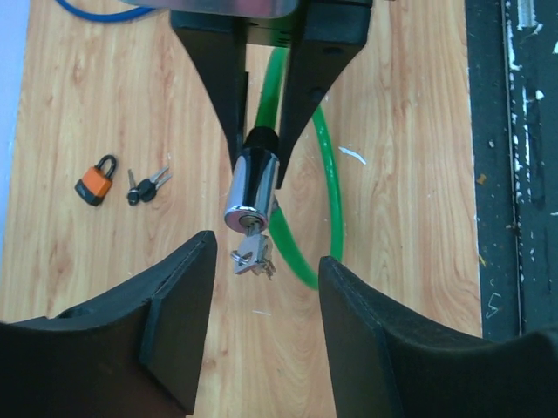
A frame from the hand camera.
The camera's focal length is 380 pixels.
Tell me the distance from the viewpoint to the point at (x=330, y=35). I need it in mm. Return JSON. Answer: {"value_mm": 126}
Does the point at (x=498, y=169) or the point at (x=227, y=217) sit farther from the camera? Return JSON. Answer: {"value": "point at (x=498, y=169)"}
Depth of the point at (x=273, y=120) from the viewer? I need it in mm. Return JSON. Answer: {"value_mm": 191}
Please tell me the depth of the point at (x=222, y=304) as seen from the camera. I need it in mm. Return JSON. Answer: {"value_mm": 432}
